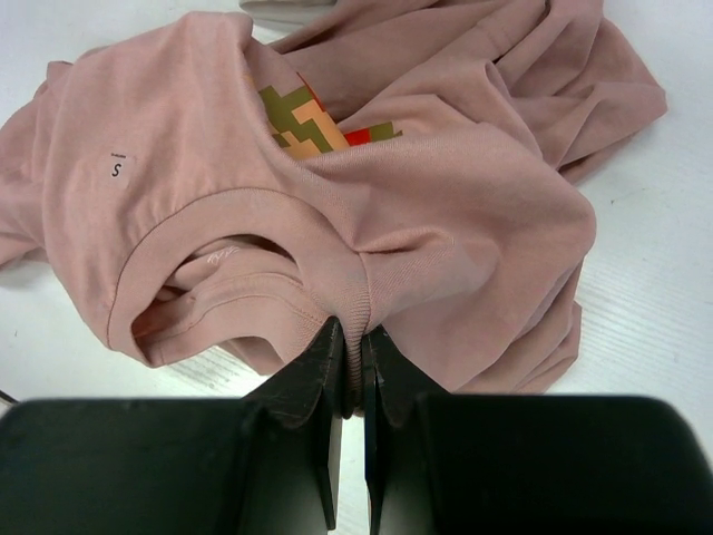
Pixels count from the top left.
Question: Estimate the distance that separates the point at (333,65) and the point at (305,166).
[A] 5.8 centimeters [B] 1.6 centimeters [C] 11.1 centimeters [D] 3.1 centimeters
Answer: C

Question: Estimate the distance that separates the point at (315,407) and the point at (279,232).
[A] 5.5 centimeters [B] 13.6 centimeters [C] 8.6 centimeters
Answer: C

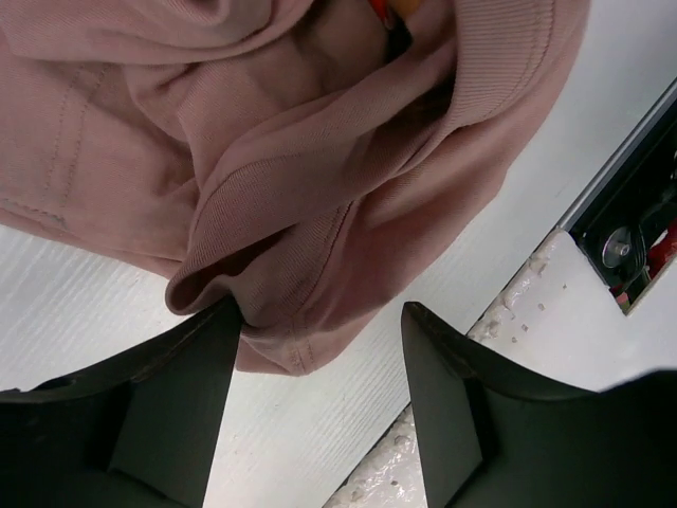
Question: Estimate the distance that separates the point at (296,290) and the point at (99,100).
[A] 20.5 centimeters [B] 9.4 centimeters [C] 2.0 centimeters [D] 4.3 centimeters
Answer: B

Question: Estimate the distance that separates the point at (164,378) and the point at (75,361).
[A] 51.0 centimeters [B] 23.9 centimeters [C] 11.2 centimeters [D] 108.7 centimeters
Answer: C

